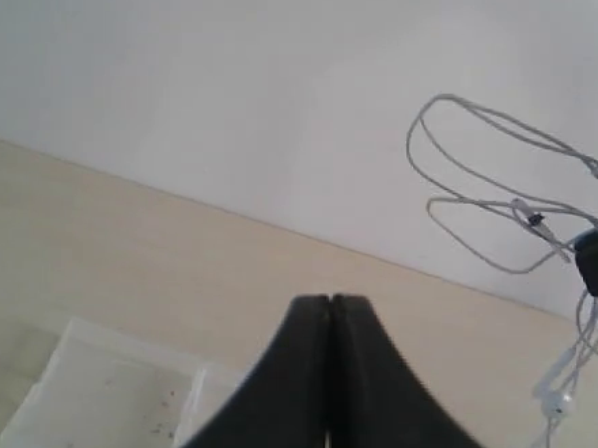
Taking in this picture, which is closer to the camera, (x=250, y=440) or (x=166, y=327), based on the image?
(x=250, y=440)

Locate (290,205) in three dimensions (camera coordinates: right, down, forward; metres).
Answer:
(-0.009, -0.020, 0.711)

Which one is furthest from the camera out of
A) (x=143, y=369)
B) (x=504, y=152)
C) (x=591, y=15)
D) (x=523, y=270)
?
(x=523, y=270)

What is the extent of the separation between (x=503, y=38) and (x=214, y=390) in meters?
0.40

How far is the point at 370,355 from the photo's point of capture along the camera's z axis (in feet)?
0.31

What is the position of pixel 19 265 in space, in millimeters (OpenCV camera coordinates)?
(-218, 31, 542)

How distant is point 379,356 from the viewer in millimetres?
94

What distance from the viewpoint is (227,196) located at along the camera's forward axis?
0.71 meters

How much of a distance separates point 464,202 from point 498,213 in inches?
1.56

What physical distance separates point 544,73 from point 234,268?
1.149 feet

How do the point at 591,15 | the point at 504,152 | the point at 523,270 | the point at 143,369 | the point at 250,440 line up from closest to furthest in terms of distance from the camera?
the point at 250,440
the point at 143,369
the point at 591,15
the point at 504,152
the point at 523,270

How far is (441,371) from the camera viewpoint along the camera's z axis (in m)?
0.61

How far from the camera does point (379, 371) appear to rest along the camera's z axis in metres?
0.09

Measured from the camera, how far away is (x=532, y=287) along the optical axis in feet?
2.49

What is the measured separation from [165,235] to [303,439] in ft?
1.91

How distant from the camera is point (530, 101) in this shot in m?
0.64

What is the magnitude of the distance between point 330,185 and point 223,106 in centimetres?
13.8

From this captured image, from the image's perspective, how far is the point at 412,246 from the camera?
734 mm

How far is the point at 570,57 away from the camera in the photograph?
0.62 m

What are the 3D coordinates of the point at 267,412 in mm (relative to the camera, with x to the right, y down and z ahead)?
(-4, 22, 81)

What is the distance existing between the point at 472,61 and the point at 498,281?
0.26 meters

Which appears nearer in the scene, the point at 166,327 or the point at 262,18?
the point at 166,327

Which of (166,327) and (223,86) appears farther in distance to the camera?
(223,86)
